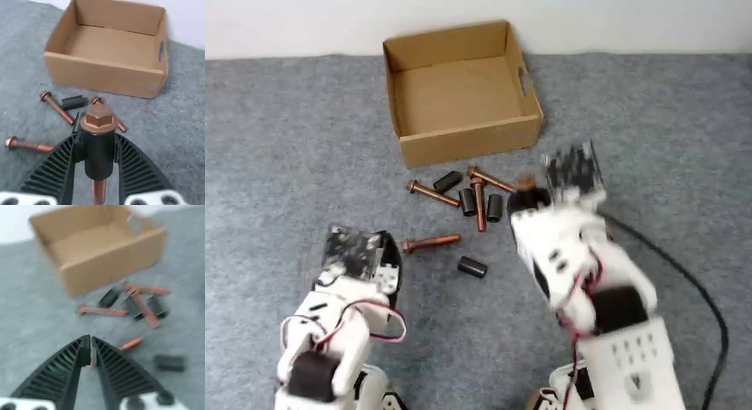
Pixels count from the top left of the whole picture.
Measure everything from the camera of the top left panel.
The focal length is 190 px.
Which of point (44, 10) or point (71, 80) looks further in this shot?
point (44, 10)

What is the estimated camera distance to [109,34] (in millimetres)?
427

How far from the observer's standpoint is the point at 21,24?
1.450 ft

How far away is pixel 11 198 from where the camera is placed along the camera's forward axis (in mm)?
72

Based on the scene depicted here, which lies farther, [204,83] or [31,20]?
[31,20]

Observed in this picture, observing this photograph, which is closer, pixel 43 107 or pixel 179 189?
pixel 179 189

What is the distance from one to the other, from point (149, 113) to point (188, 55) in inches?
7.10

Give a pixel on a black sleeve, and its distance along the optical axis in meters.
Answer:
[97,160], 0.121 meters

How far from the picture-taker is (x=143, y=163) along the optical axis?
0.099m

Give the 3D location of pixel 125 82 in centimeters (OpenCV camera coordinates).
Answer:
(3.8, -3.1, 31.0)

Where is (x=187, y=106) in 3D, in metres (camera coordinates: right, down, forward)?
(0.148, 0.008, 0.331)

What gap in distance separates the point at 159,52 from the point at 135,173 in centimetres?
31.0

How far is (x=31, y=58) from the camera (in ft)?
1.254

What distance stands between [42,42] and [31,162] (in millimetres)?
252

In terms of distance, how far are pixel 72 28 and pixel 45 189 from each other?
1.270 feet

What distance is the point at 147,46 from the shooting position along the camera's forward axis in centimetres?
41.1

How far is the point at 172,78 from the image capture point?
368 millimetres

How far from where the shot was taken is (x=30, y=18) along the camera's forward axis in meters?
0.458
